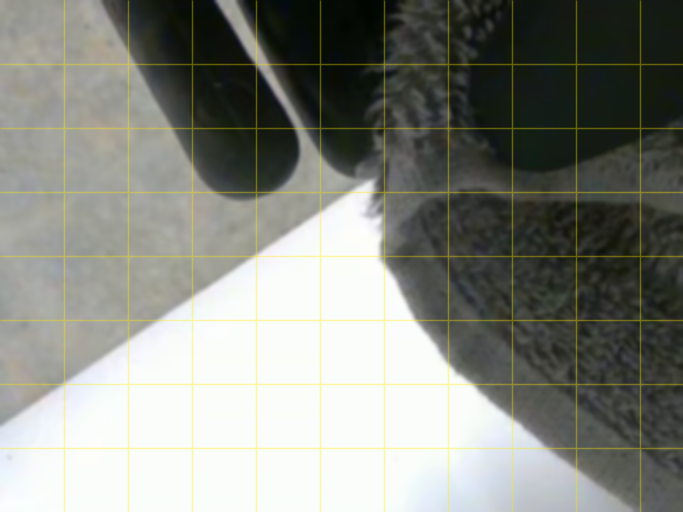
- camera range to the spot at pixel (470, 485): 28.9 cm.
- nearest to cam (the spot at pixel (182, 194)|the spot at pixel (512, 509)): The spot at pixel (512, 509).
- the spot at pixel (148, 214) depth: 65.1 cm.
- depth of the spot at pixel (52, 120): 62.0 cm.
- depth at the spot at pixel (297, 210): 67.0 cm.
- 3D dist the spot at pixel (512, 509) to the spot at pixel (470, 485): 2.4 cm.
